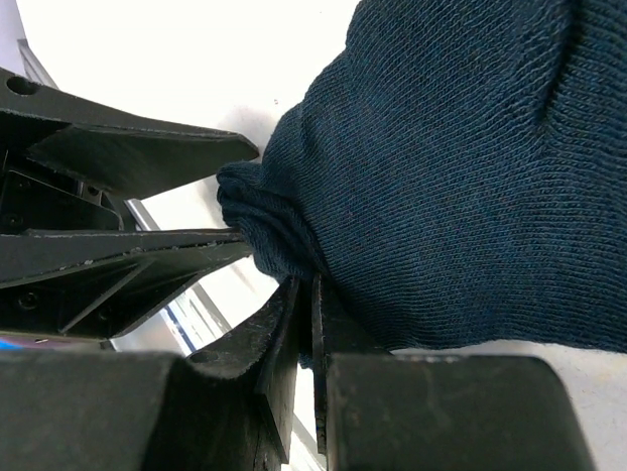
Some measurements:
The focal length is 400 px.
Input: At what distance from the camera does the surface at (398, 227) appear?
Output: about 10.1 cm
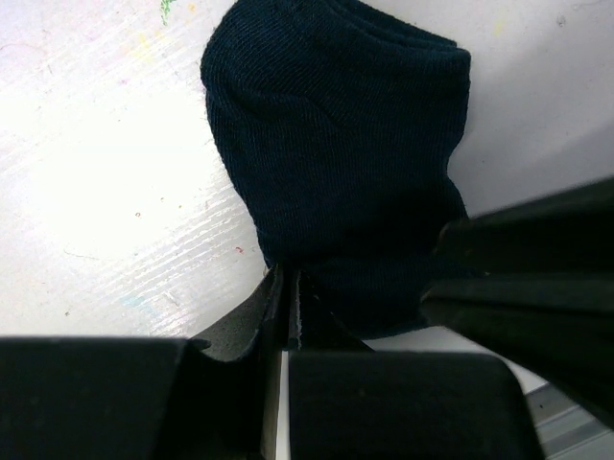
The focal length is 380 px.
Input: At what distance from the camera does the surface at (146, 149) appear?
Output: about 14.7 cm
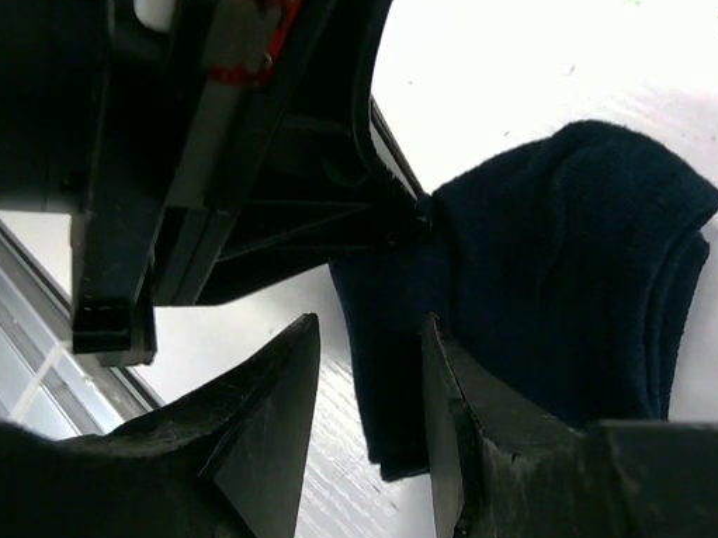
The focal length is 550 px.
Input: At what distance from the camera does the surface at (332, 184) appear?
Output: about 13.4 cm
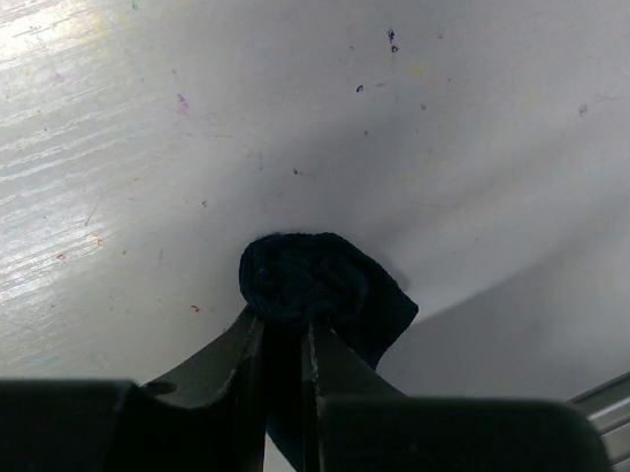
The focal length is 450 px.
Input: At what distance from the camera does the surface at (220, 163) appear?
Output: about 13.3 cm
